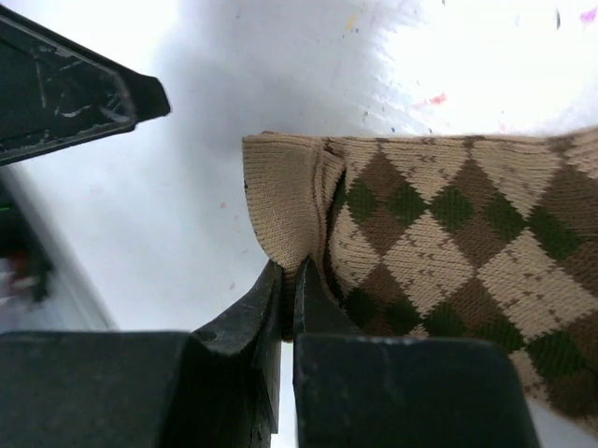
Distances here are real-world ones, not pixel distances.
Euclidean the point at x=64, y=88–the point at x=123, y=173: 7.2 inches.
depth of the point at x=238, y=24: 6.8 inches.
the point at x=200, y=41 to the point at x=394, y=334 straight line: 6.7 inches.
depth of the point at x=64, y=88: 3.3 inches.
